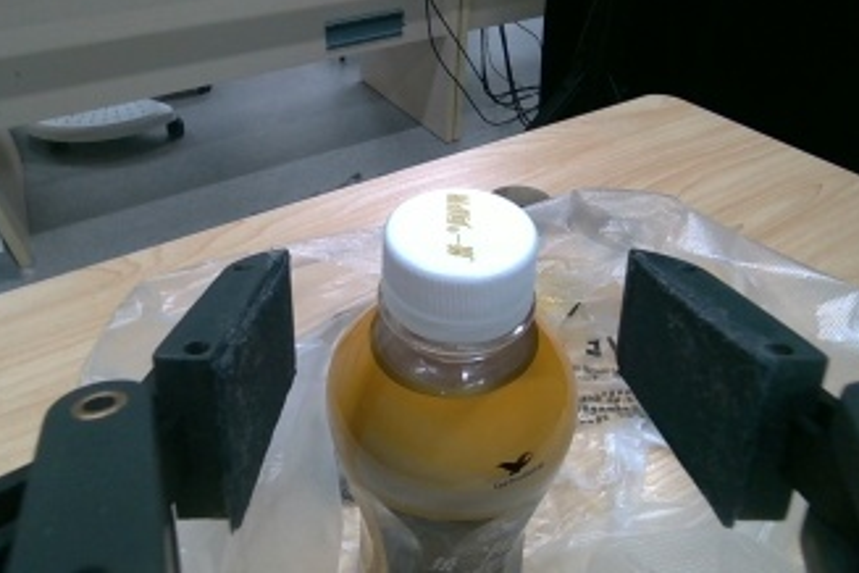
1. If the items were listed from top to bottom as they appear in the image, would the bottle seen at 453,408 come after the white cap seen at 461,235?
Yes
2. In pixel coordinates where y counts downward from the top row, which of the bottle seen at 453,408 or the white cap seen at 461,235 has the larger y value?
The bottle
